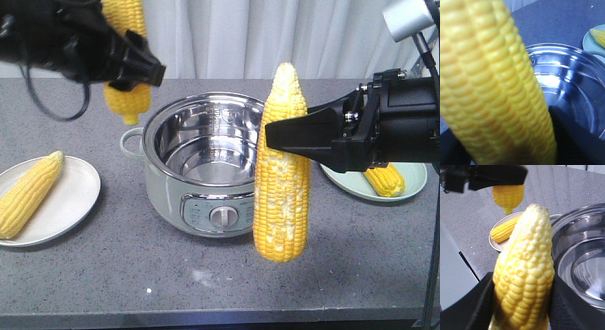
How do the spot at pixel (549,33) and the cob @ (485,86) compare, which is closer to the camera? -> cob @ (485,86)
At what distance from the camera does the spot at pixel (474,114) appear (centimetres)? -> 6.8
Give the depth of the spot at pixel (481,91) relative to the camera. Use centimetres. -> 6.5
The spot at pixel (592,11) further away than the spot at pixel (508,97)? -> Yes
Give me the range from the camera to the spot at pixel (531,13). Use centimetres. -> 66.5
Give the depth of the spot at pixel (484,68) relative to the camera. Use centimetres. -> 6.3
